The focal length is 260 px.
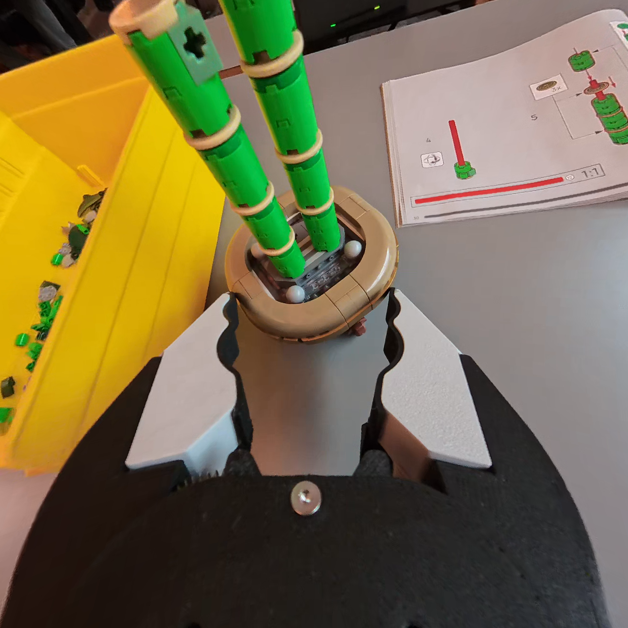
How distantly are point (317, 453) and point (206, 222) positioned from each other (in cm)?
19.4

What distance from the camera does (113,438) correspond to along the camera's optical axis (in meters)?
0.065

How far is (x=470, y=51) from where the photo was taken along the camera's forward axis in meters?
0.253

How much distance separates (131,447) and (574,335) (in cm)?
21.0

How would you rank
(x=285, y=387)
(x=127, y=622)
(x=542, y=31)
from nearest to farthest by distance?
(x=127, y=622) < (x=285, y=387) < (x=542, y=31)

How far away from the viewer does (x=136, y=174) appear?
14.4cm

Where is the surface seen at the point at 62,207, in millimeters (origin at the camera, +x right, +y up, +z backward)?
(-270, 115, -283)

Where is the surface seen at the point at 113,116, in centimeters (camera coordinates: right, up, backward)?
(-18.6, 18.2, -24.4)

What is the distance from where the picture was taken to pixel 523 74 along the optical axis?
222 millimetres

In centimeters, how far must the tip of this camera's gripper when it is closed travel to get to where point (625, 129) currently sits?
24.1

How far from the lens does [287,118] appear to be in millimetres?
80

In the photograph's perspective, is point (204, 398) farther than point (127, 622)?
Yes

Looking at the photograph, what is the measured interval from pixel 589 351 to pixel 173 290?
0.815 feet

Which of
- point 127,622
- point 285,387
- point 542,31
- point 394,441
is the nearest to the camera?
point 127,622

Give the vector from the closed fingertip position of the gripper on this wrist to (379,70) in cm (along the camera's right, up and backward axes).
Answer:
(6.8, 23.8, -12.1)

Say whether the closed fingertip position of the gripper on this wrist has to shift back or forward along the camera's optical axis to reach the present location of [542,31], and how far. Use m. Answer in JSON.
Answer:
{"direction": "forward", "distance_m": 0.086}

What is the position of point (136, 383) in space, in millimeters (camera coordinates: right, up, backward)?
(-53, -21, -79)

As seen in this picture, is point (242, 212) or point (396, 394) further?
point (242, 212)

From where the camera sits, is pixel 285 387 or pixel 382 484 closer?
pixel 382 484

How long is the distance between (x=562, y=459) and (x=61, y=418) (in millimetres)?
226

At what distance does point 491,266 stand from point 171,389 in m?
0.194

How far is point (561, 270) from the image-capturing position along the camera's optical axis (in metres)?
0.163

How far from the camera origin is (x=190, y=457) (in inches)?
2.42

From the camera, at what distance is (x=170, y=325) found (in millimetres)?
171

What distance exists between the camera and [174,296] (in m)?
0.175

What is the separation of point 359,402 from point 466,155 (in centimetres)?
20.8

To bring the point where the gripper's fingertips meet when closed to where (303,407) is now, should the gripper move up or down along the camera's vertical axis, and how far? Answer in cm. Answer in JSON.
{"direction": "down", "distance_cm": 7.4}
